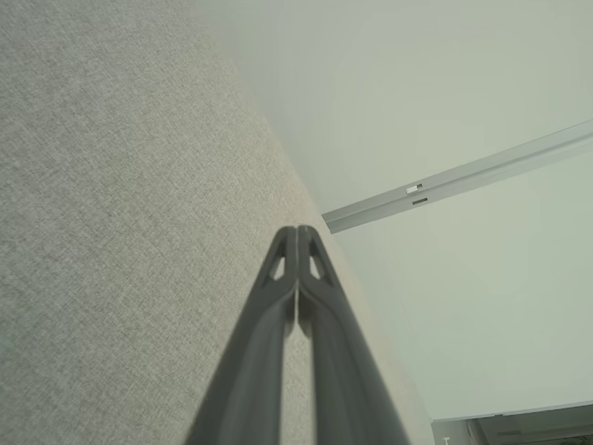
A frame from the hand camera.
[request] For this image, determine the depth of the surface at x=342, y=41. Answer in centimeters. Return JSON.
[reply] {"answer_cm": 62.0}
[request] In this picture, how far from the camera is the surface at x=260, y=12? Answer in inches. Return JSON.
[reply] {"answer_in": 24.1}
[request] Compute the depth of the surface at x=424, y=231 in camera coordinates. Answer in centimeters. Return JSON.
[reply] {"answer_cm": 83.2}
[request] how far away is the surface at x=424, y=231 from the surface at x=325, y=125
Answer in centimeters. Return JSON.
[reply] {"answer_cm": 36.2}
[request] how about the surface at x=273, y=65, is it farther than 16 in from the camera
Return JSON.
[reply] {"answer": true}
